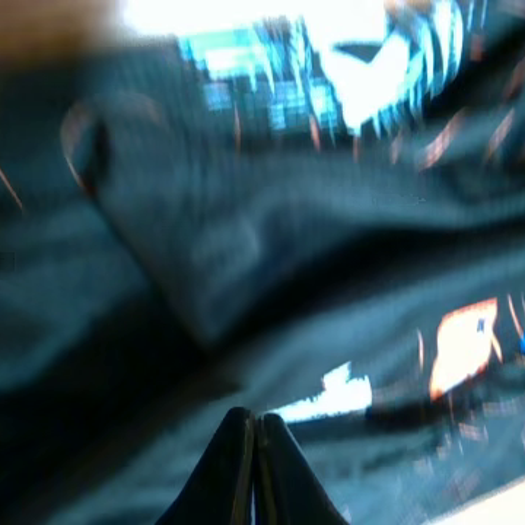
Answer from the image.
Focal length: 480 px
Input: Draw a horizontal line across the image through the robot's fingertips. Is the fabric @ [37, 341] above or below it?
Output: above
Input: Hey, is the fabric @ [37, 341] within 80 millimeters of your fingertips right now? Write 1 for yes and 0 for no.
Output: 1
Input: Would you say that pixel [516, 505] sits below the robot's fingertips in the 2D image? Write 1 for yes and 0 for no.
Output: 1
